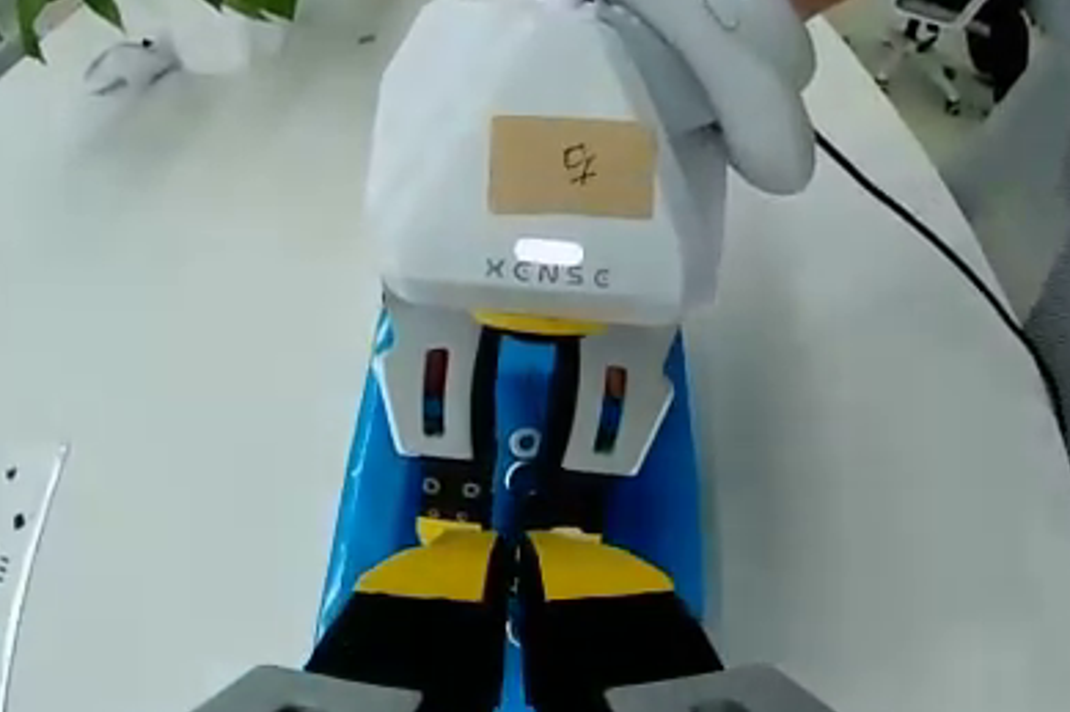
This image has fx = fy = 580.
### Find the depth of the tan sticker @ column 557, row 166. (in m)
About 0.088 metres.

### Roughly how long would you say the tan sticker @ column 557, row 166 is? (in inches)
About 1.0 inches.

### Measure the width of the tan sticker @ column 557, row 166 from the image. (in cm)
About 1.5 centimetres.

